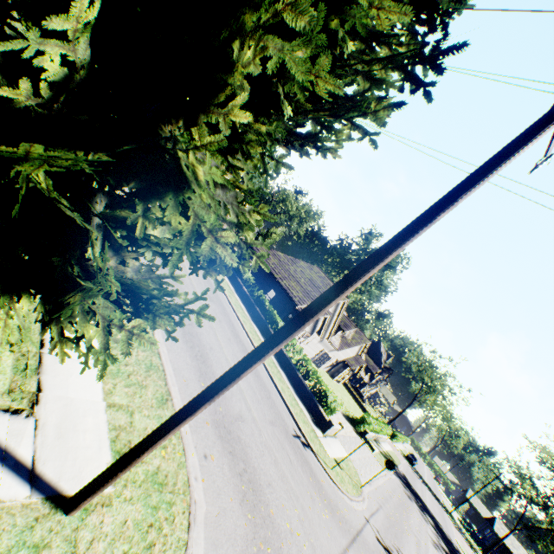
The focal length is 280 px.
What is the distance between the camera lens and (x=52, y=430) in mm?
4184

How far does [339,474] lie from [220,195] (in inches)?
605

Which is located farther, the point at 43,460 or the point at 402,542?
the point at 402,542

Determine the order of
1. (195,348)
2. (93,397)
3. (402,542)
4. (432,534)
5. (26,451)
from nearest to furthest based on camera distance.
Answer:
(26,451), (93,397), (195,348), (402,542), (432,534)

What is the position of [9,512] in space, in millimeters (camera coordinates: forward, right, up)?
(3209, -3094, -2723)

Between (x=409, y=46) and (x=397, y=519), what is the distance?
23.9 metres

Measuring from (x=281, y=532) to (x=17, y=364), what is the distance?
7.28m

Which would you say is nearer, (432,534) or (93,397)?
(93,397)

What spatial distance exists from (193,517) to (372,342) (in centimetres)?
6133

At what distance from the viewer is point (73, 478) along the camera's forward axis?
3.99 metres

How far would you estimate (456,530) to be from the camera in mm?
41375

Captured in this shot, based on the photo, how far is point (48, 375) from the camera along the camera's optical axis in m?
4.73

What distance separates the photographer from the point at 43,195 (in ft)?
9.70

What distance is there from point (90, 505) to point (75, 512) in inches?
12.1

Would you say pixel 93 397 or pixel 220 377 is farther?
pixel 93 397

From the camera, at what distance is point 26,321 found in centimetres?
512

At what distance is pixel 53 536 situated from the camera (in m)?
3.38

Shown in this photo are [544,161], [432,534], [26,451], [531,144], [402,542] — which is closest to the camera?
[531,144]

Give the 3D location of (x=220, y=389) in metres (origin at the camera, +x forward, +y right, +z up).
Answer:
(3.56, -0.73, -1.45)

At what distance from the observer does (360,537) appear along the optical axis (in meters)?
11.1

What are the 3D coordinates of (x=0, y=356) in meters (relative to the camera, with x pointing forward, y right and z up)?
(4.38, -4.38, -1.25)

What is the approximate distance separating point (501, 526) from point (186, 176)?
295 feet

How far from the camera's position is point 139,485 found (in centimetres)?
475
